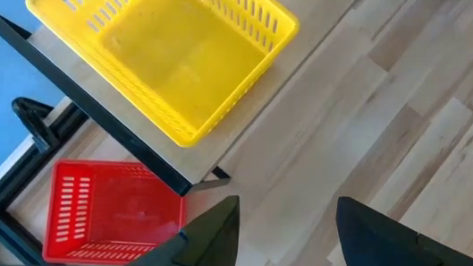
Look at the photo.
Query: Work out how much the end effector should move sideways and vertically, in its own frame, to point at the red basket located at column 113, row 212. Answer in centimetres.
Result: It's 21cm left and 14cm down in the gripper's frame.
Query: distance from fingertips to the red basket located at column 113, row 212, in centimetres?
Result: I'd put it at 35cm.
